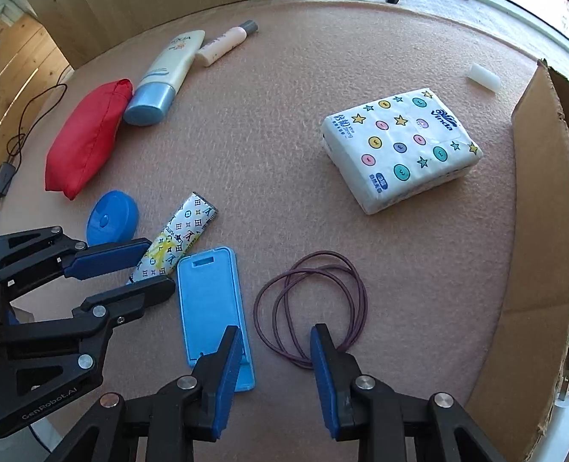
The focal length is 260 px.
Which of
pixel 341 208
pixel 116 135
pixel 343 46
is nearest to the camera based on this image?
pixel 341 208

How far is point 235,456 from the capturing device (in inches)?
4.16

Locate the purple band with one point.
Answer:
(311,306)

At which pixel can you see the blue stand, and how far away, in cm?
[213, 306], 13.3 cm

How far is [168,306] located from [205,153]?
0.344ft

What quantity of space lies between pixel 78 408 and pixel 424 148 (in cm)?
31.0

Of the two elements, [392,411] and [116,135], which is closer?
[392,411]

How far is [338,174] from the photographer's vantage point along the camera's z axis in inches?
5.75

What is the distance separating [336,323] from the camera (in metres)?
0.121

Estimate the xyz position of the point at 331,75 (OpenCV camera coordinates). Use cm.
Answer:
(3.6, -12.1, 17.4)

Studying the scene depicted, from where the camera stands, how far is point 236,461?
0.342ft

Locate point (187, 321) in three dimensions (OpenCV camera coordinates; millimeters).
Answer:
(-54, 49, 133)

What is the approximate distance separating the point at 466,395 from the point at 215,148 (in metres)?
0.217

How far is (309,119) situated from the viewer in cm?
16.4

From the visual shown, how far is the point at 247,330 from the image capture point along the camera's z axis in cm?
12.9

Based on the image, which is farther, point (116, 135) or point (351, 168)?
point (116, 135)

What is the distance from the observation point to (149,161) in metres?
0.186

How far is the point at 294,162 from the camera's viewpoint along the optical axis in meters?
0.155
